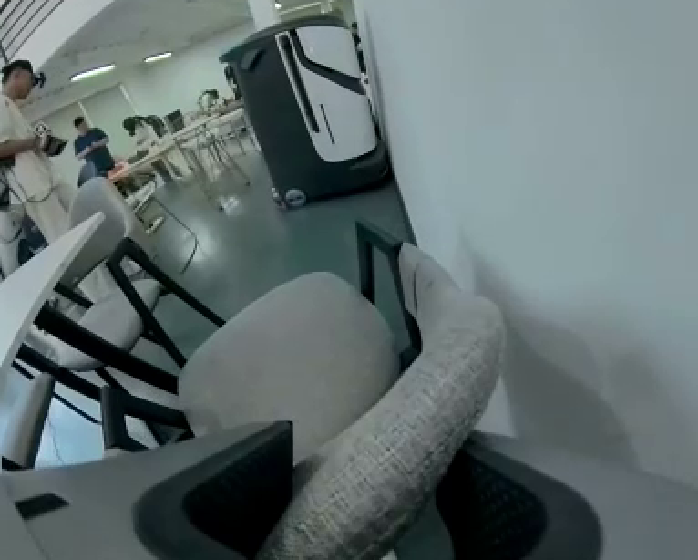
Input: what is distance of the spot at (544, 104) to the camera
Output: 179 mm from the camera.
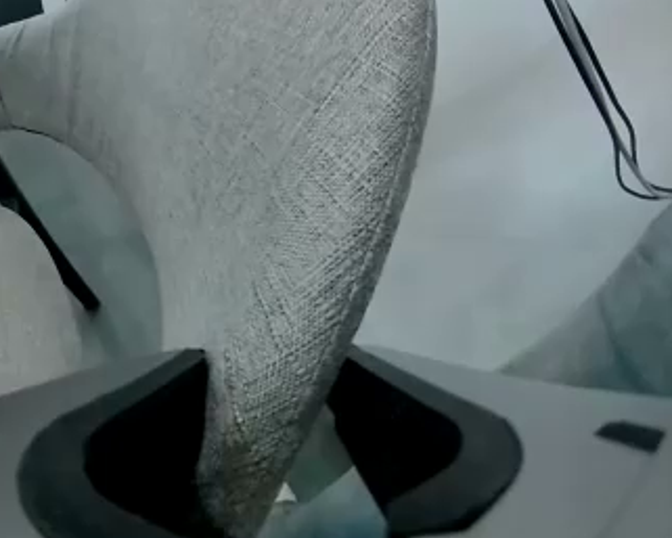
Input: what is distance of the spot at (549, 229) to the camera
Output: 383 mm from the camera.
